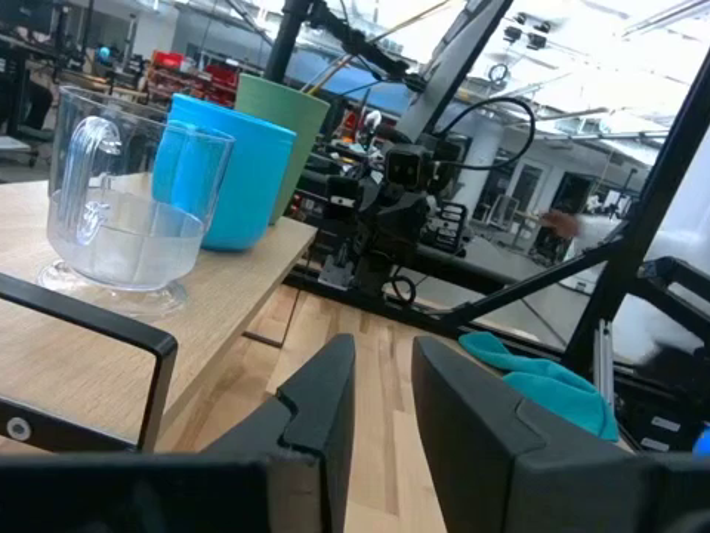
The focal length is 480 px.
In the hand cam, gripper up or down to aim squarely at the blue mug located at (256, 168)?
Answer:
up
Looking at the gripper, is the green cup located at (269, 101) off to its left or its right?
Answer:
left
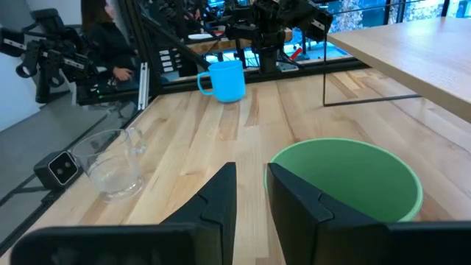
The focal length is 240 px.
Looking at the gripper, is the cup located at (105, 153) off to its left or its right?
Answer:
left
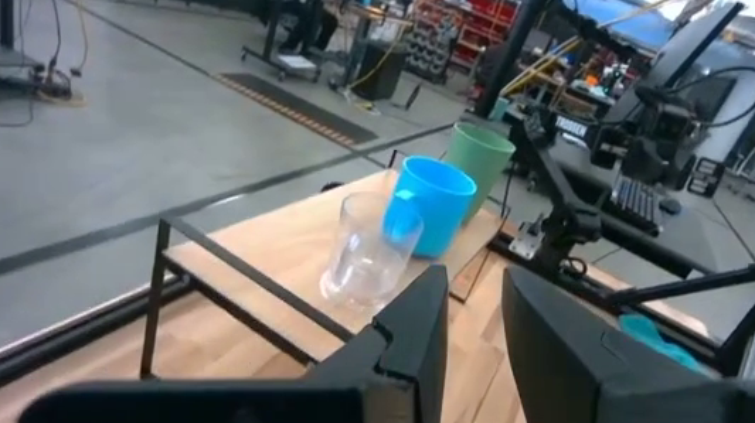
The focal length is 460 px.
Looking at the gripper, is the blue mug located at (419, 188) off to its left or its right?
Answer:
left
